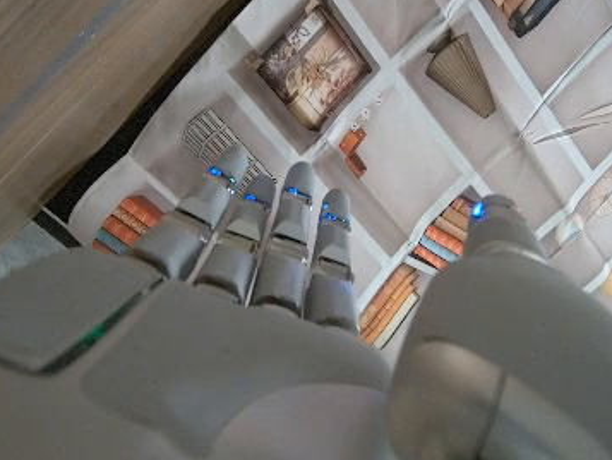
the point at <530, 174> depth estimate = 58.7 cm
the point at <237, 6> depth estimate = 50.2 cm
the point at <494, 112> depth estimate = 56.0 cm
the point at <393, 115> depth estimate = 55.9 cm
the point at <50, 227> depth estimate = 58.8 cm
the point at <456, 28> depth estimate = 52.2 cm
